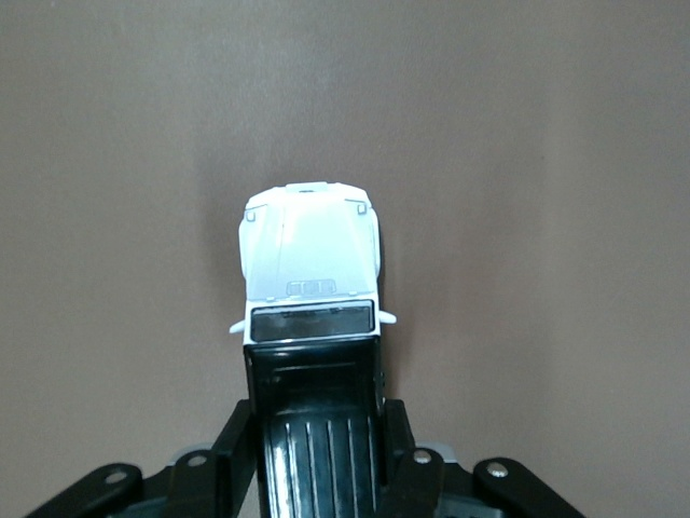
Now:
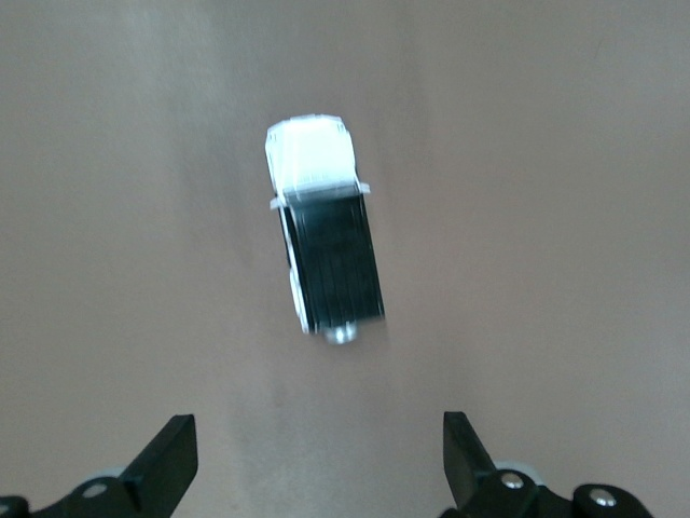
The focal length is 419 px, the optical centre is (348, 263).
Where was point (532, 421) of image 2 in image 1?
out of view
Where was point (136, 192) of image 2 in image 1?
[58, 287]
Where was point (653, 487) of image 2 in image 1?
out of view
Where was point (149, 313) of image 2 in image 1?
[53, 453]
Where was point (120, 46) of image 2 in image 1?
[63, 75]
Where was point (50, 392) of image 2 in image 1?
out of view
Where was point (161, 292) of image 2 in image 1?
[73, 429]
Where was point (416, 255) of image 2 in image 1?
[449, 438]
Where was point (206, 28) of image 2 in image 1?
[192, 63]
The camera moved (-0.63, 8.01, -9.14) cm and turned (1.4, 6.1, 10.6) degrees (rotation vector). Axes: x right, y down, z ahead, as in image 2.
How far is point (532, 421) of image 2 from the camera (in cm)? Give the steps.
Match in image 1: out of view, so can't triangulate
Estimated depth ≈ 30.1 cm
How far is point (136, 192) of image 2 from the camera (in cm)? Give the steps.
Match in image 1: (58, 287)
Lens distortion: small
Without the rotation = (58, 287) rotated by (-1.4, -6.1, -10.6) degrees = (-3, 362)
Parallax in y = 362 − 192 = 170 px
Pixels from centre = 362 − 263 = 99 px
Depth = (focal length × move down − pixels from centre × move ahead) / parallax = (419 × 8.01 − 99 × (-9.14)) / 170 = (3356.19 − (-904.86)) / 170 = 4261.05 / 170 = 25.1 cm
